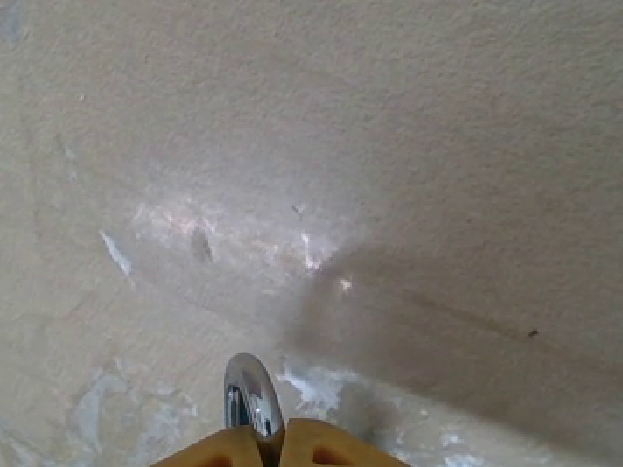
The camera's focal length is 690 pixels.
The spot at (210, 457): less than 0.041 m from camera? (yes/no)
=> No.
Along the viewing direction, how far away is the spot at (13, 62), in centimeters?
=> Around 11.6 cm.
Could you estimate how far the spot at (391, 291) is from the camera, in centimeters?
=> The camera is 10.5 cm from the spot at (391, 291).
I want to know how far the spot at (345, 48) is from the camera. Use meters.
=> That's 0.095 m.
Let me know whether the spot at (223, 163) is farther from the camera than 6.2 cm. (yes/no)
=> Yes.
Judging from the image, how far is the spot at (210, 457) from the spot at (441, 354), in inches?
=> Looks like 1.6 in.
